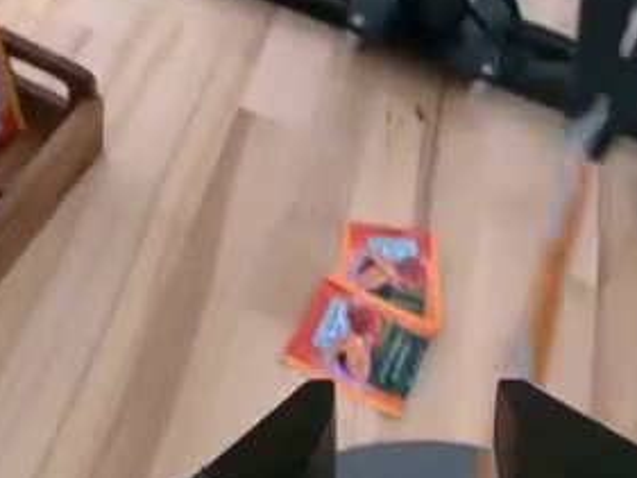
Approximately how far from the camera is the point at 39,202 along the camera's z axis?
0.412m

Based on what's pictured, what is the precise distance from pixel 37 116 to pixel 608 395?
39.4 centimetres

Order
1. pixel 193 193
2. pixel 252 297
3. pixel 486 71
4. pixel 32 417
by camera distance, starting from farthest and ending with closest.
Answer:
pixel 486 71, pixel 193 193, pixel 252 297, pixel 32 417

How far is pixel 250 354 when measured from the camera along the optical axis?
41.7cm

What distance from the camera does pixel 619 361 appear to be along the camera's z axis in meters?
0.477

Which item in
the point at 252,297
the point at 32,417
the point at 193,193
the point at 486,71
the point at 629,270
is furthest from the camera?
the point at 486,71

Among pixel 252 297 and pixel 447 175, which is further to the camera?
pixel 447 175

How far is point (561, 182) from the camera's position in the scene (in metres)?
0.548

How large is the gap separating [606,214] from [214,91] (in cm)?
30.5

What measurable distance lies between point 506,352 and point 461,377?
0.130ft

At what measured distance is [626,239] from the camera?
54.5 centimetres

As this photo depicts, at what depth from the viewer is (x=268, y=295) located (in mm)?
441

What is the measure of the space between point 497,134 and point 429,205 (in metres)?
0.101

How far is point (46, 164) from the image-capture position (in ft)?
1.321

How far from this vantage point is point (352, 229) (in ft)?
1.584

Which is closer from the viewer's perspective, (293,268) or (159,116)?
(293,268)

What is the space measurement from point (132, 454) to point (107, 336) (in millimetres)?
68

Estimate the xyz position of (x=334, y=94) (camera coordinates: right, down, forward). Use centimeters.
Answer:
(1.3, -10.7, 55.2)

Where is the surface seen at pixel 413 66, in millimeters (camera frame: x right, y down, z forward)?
(77, -136, 591)

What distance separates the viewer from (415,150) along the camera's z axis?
1.769 ft

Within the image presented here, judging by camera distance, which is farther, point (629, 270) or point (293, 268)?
point (629, 270)

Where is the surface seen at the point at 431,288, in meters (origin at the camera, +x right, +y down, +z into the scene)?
(0.073, 0.032, 0.468)
